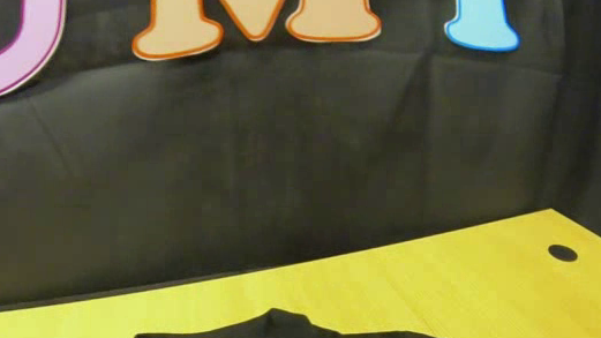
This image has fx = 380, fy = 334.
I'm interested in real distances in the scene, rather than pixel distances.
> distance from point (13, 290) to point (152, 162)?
~9.5 inches
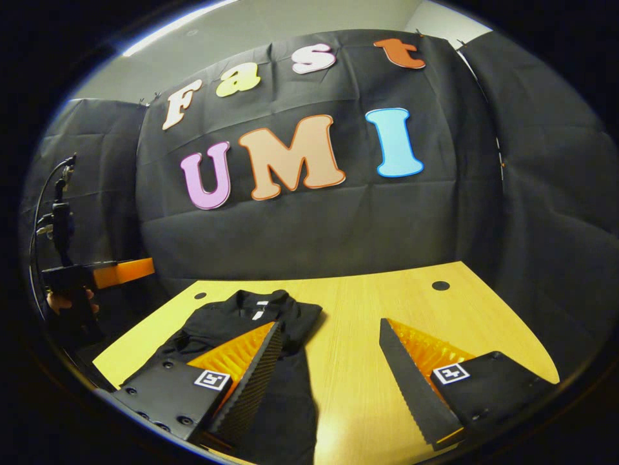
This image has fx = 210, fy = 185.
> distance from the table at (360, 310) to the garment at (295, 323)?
~6.7 inches
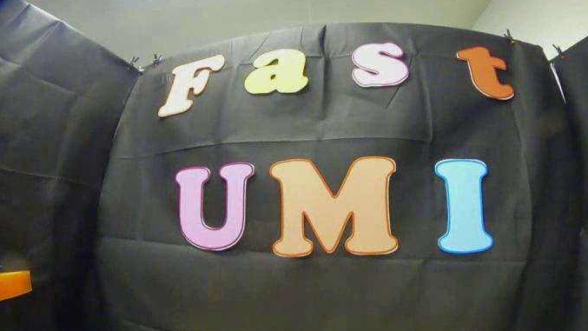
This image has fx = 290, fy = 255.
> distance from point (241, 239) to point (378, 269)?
~16.4 inches
